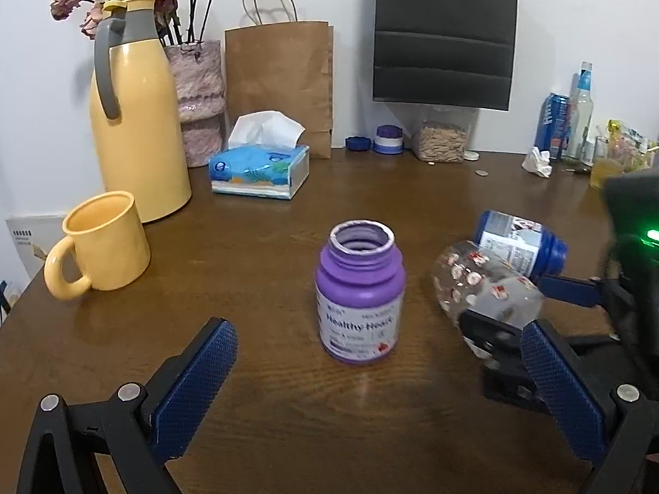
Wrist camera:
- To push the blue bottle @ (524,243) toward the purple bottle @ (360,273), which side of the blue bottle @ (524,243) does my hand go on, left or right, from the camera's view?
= right
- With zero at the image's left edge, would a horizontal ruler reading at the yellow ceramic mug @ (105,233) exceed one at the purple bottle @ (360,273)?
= no
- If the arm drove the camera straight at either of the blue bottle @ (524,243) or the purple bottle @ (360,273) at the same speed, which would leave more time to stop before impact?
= the blue bottle
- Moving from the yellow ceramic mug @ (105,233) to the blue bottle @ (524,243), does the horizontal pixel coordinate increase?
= yes
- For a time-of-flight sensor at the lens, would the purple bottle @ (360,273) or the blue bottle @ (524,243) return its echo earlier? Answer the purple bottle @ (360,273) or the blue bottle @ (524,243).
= the purple bottle
